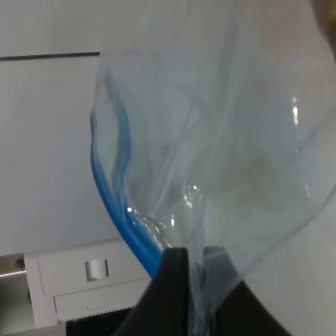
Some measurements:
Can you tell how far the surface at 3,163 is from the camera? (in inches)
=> Roughly 20.3in.
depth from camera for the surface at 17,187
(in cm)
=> Roughly 53.2cm.
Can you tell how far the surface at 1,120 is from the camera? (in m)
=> Roughly 0.495m.
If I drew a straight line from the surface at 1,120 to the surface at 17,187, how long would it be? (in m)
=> Roughly 0.087m.
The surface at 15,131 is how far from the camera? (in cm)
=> Roughly 50.2cm.
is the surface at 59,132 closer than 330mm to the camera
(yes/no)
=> No.
